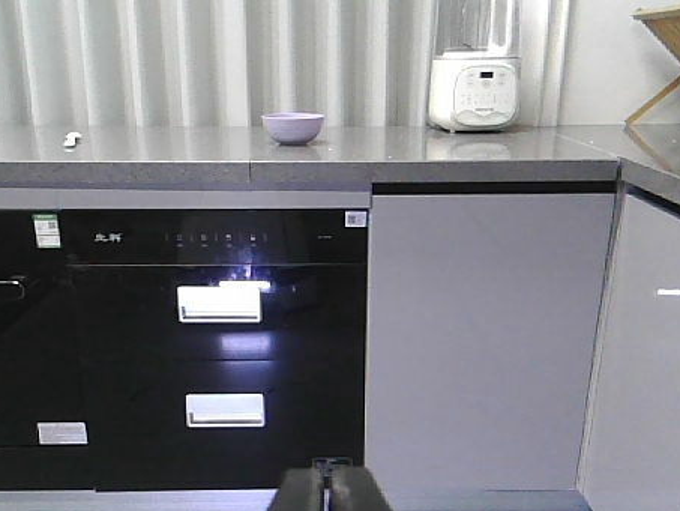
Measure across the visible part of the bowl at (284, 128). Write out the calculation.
True span ≈ 11.5 cm
Edge pixels: (264, 128), (320, 128)
Span in pixels = 320 - 264 = 56 px
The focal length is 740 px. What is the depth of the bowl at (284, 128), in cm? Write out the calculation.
Depth = focal length * true span / span in pixels = 740 * 11.5 / 56 = 152.0 cm
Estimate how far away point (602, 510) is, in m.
1.52
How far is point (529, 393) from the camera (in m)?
1.55
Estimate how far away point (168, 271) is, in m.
1.45
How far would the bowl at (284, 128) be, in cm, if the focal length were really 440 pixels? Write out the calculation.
Depth = focal length * true span / span in pixels = 440 * 11.5 / 56 = 90.4 cm
